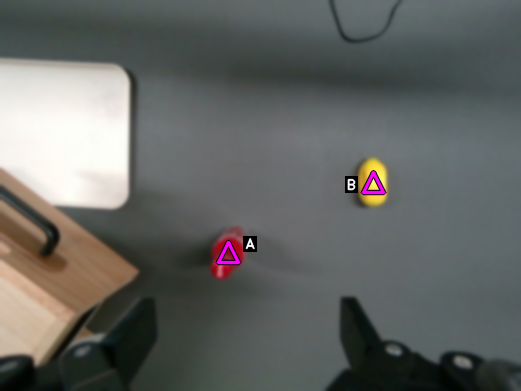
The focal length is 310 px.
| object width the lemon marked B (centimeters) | 5.5 |
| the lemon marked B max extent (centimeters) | 8.8 |
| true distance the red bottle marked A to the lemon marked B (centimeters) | 27.8 |
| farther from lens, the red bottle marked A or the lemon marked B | lemon |
